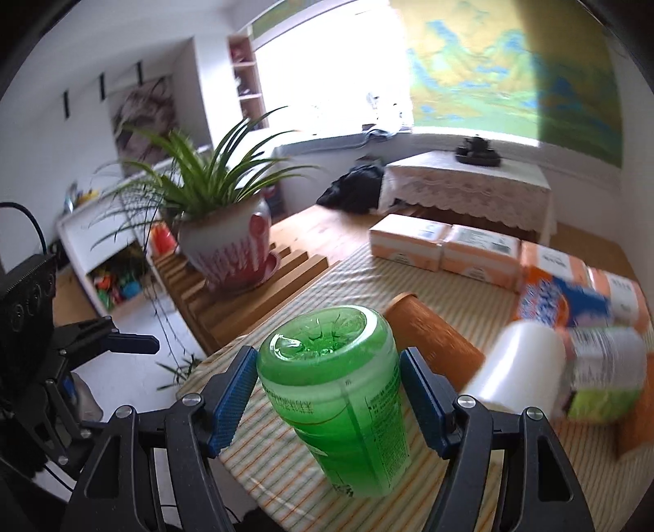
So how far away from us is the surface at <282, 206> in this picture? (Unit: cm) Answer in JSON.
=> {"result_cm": 267.1}
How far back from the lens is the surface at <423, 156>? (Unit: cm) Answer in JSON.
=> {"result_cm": 111.8}
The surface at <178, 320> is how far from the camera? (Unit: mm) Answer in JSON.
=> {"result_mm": 1533}
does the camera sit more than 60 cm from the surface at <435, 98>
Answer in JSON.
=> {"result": true}
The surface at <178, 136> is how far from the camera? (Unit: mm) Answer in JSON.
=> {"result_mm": 250}
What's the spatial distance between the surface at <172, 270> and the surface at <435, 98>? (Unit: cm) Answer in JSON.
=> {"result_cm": 166.7}
